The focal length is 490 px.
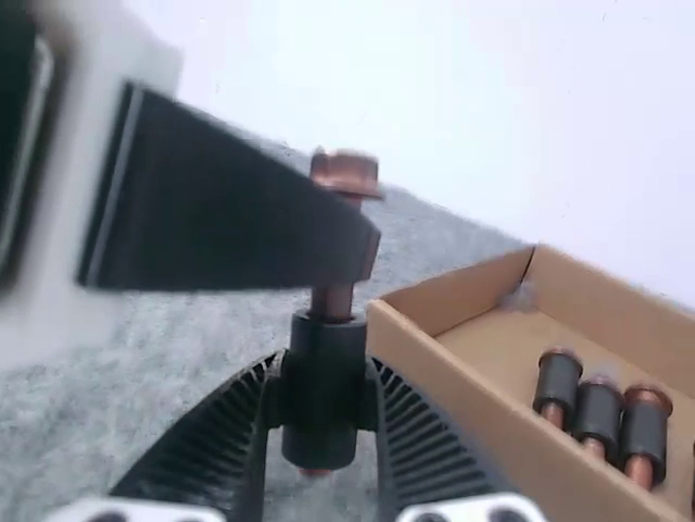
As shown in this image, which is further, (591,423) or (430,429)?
(591,423)

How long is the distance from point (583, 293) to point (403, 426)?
23.6 centimetres

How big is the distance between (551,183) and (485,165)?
6.1 centimetres

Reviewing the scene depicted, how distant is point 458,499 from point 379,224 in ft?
1.145

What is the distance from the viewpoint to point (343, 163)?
10.8 centimetres

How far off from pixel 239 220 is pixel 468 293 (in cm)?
23.1

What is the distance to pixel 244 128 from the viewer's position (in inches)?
24.83

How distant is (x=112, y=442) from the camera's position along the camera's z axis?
173mm

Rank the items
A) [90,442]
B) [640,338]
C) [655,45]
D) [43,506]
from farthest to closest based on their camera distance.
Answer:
[655,45] > [640,338] > [90,442] > [43,506]

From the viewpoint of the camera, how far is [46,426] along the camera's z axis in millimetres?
174

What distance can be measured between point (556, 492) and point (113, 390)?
16.6 cm

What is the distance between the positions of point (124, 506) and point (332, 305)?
56 millimetres

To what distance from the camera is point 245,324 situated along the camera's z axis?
0.821ft

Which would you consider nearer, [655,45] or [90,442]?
[90,442]

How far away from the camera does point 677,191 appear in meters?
0.376

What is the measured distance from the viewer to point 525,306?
0.309 meters

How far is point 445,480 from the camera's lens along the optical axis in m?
0.080

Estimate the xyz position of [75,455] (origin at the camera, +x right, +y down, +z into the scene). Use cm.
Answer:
(-9.6, 6.5, 16.6)

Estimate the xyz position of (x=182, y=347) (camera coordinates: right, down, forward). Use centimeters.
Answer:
(-8.1, 3.9, 22.6)

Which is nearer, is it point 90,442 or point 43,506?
point 43,506

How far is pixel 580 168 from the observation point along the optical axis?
411mm

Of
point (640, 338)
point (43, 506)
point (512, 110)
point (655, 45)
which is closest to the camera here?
point (43, 506)

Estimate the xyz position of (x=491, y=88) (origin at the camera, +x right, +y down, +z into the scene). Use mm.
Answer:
(118, -153, 436)
